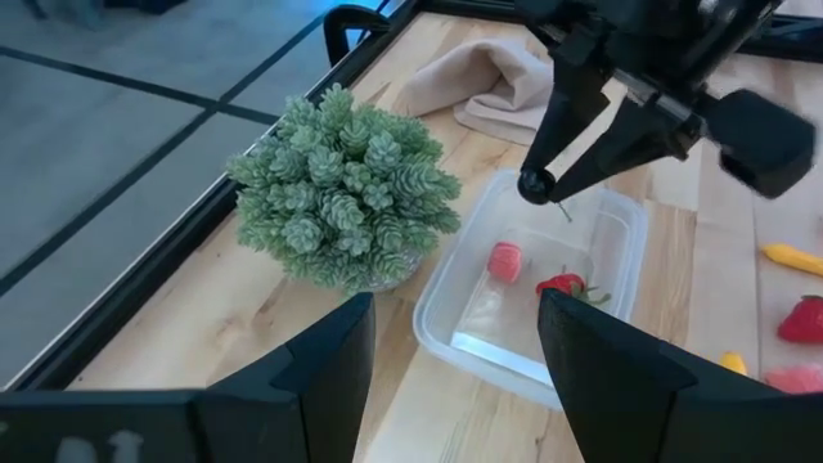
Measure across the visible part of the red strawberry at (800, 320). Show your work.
Actual size ≈ 2.8 cm
Opposite edges: (800, 301), (800, 342)
Size in pixels = 342 − 301 = 41 px
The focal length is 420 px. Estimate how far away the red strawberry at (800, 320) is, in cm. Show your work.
Depth = focal length × actual size / size in pixels = 420 × 2.8 / 41 = 28.7 cm
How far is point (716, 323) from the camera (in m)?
0.301
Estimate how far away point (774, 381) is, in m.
0.266
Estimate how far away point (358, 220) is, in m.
0.235
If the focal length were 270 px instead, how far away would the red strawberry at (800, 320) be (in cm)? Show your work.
Depth = focal length × actual size / size in pixels = 270 × 2.8 / 41 = 18.4 cm
